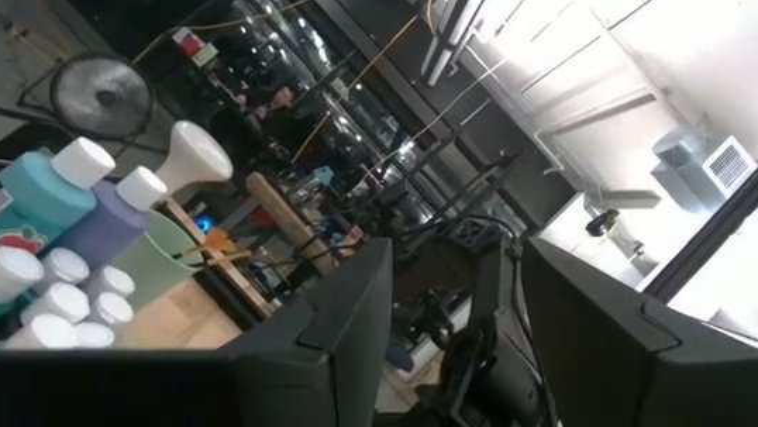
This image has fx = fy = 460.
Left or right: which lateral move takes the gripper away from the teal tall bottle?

right

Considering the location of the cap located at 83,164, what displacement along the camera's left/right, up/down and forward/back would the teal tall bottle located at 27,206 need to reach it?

right: 2.0 cm / up: 2.6 cm / forward: 1.8 cm

